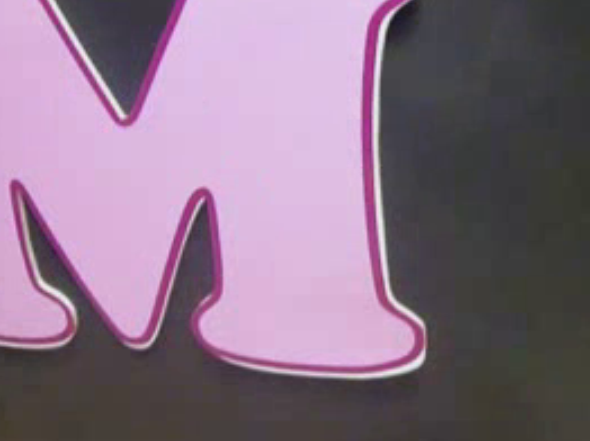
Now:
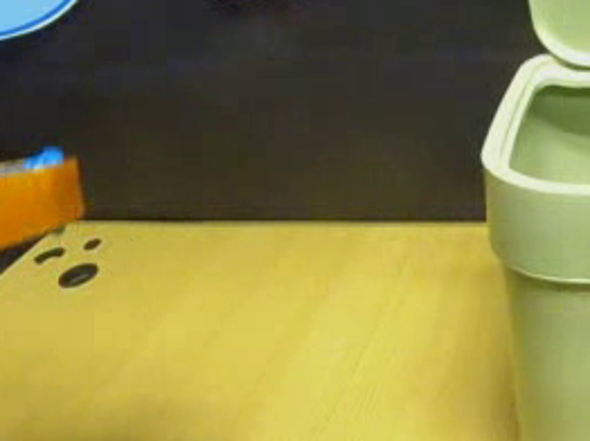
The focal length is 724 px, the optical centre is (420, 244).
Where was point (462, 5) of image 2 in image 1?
[232, 394]
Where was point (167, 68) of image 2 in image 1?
out of view
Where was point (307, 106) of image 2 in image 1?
out of view
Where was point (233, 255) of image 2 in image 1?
out of view
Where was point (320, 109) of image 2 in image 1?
out of view
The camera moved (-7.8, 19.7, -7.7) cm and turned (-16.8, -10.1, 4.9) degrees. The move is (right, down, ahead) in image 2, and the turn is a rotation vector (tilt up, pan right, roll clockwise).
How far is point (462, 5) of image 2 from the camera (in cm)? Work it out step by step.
Match in image 1: (232, 394)
Lens distortion: too large to triangulate
Depth by eye ≈ 56.6 cm
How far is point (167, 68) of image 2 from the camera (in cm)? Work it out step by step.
Match in image 1: out of view, so can't triangulate
Depth by eye ≈ 66.5 cm
